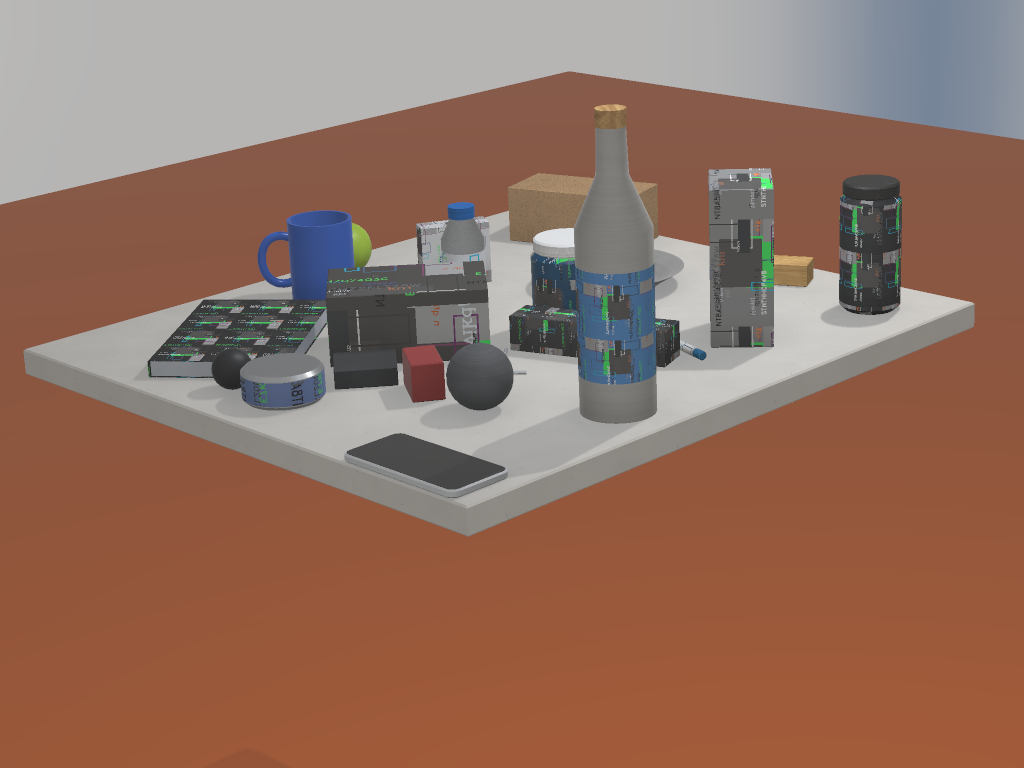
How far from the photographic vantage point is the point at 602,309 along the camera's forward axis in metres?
2.09

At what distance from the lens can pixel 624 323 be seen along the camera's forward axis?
209.2cm

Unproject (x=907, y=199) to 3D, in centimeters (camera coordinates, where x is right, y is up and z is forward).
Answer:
(118.2, 55.2, 658.7)

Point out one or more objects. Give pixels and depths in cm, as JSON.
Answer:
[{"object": "book", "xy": [238, 331], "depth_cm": 239.3}, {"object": "phone", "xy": [426, 465], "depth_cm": 201.6}]

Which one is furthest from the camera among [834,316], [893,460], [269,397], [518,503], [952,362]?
[952,362]

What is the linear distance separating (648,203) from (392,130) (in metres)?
5.15

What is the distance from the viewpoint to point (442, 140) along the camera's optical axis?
24.945 ft

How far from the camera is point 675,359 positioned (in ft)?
7.55

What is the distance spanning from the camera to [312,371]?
2.21 m

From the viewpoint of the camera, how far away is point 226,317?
2.44 meters

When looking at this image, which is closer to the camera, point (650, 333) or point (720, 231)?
point (650, 333)

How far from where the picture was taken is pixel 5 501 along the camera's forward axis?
456.1 cm

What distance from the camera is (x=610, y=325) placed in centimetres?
209.2

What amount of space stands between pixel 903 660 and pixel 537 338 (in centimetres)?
159.3

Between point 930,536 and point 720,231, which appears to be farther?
point 930,536

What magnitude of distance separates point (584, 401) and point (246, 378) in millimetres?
342

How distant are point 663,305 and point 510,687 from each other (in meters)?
1.34

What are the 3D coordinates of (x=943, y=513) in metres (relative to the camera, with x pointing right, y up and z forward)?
(0.841, -0.253, 4.296)
